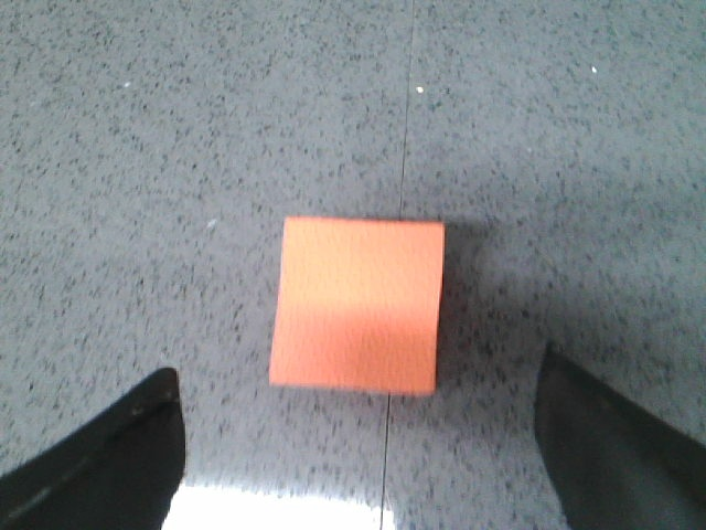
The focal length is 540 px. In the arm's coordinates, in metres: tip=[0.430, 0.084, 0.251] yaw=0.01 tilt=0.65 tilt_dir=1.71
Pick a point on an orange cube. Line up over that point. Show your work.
Orange cube: at (356, 325)
Going straight down, the gripper lands at: (394, 407)
Offset right in the image ≈ -0.009 m
Offset up in the image ≈ 0.028 m
Image right, in the arm's axes = (cos(yaw), sin(yaw)) = (cos(0.01), sin(0.01)) = (1.000, 0.010)
Image up, in the arm's axes = (-sin(yaw), cos(yaw)) = (-0.010, 1.000)
Move = offset right × image right + offset up × image up = -0.009 × (1.000, 0.010) + 0.028 × (-0.010, 1.000) = (-0.009, 0.028) m
New position = tip + move = (0.430, 0.084) + (-0.009, 0.028) = (0.421, 0.112) m
Length of the move = √((-0.009)² + 0.028²) = 0.029 m
Lined up before the move (within 0.02 m)? 0.029 ≥ 0.02, so no
